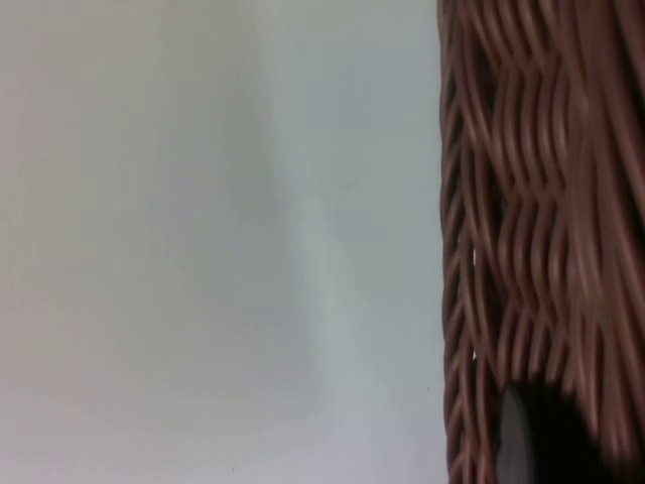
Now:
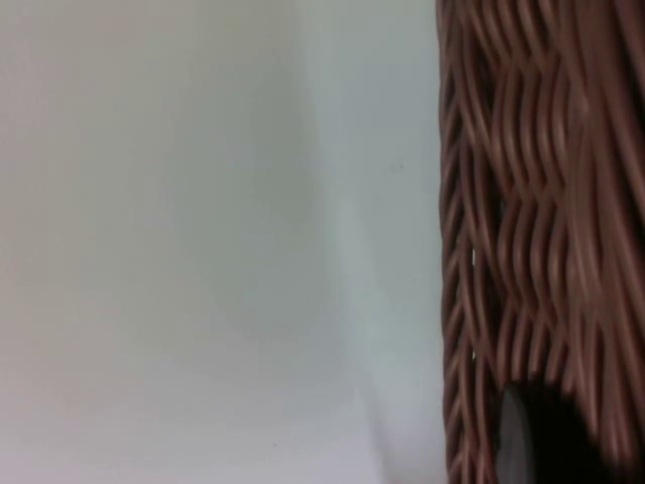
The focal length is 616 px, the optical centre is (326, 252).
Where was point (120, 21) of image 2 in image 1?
[66, 45]
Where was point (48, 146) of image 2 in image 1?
out of view
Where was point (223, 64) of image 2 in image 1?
[172, 86]
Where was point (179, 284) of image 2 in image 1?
[132, 309]
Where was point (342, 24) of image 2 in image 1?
[292, 45]
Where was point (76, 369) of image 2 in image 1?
[25, 400]
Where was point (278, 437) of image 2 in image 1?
[237, 460]
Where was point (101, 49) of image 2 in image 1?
[46, 74]
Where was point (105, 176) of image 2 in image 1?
[52, 202]
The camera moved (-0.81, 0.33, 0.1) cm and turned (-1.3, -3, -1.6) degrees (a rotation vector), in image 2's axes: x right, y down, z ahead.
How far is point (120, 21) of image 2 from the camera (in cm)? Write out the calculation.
In image 1: (66, 45)
Lens distortion: small
Without the rotation = (66, 45) rotated by (1.3, 3, 1.6) degrees = (107, 27)
Shift in x = 107 - 120 = -13 px
Pixels from centre = 107 - 326 = -219 px
Depth = (focal length * move right - pixels from centre * move ahead) / shift = (616 * (-0.81) - (-219) * 0.1) / (-13) = (-498.96 - (-21.9)) / (-13) = -477.06 / (-13) = 36.7 cm
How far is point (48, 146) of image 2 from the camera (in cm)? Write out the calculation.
In image 1: out of view, so can't triangulate
Depth: about 35.2 cm
